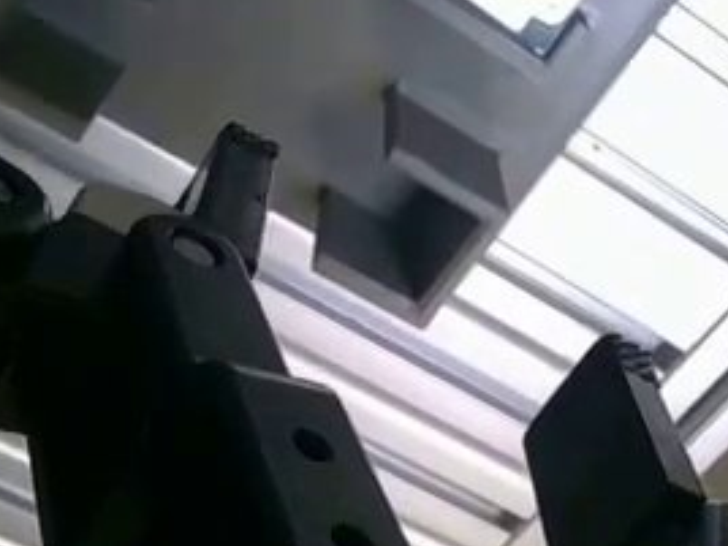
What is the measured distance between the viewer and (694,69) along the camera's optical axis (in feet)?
0.92

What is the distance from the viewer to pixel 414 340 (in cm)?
32.3

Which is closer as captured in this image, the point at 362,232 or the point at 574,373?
the point at 574,373

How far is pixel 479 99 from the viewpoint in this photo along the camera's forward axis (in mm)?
277

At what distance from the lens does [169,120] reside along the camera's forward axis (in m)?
0.28

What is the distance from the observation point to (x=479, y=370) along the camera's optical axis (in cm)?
32.9

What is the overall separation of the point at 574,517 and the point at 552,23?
0.15 meters

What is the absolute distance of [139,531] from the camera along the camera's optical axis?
8.8 cm

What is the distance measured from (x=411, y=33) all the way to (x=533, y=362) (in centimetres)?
11.2

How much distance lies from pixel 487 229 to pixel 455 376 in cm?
8.7

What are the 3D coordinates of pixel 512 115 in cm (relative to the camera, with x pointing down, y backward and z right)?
(-4.1, -27.9, 3.8)

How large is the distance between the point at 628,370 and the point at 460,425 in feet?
0.65

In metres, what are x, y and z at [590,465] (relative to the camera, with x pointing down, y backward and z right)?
(0.025, -0.138, 0.030)

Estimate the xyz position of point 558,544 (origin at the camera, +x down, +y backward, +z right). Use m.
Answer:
(0.035, -0.135, 0.025)

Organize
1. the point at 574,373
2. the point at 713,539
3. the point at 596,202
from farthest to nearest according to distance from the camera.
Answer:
the point at 596,202 > the point at 574,373 > the point at 713,539

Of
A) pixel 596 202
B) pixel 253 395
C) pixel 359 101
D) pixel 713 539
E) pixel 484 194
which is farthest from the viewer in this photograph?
pixel 596 202

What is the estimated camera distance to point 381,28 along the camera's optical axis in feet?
0.88

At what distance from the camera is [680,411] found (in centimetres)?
33.3

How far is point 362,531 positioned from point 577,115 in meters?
0.22

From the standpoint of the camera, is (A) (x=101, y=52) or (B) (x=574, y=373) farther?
(A) (x=101, y=52)

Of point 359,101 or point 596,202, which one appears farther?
point 596,202

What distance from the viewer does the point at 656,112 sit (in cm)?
28.7
